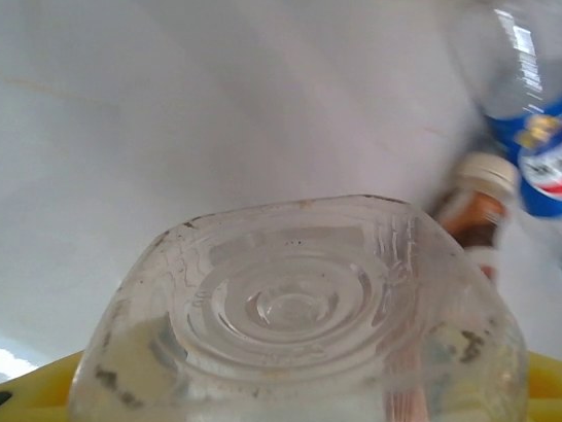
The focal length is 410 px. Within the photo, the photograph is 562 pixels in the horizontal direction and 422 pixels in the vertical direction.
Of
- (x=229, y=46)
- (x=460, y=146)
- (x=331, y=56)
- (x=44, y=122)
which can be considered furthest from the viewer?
(x=460, y=146)

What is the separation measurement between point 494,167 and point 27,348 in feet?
0.817

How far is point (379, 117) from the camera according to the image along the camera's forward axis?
220 millimetres

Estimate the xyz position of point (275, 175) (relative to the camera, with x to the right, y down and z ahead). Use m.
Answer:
(-0.003, -0.018, 0.201)

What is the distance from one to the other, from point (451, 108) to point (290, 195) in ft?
0.390

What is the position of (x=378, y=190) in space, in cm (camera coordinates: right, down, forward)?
(5.6, -1.1, 22.9)

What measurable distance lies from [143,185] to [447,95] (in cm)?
18.1

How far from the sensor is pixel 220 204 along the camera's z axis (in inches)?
7.54

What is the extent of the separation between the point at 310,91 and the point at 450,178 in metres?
0.112

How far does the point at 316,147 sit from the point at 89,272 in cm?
11.9

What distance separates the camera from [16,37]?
148mm

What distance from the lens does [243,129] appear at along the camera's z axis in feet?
0.621

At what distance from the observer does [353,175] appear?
22.0 centimetres

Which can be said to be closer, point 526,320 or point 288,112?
point 288,112

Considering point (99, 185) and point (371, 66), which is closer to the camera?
point (99, 185)

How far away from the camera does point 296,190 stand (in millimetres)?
207

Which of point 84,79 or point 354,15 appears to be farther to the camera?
point 354,15

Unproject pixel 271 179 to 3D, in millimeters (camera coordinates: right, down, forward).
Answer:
(-5, -16, 200)

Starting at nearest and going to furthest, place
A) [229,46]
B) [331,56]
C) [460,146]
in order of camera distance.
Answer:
[229,46]
[331,56]
[460,146]

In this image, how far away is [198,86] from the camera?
177 mm

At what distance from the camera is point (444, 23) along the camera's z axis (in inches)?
8.91

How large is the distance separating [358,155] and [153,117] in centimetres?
10.8

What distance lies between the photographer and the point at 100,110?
16.3cm
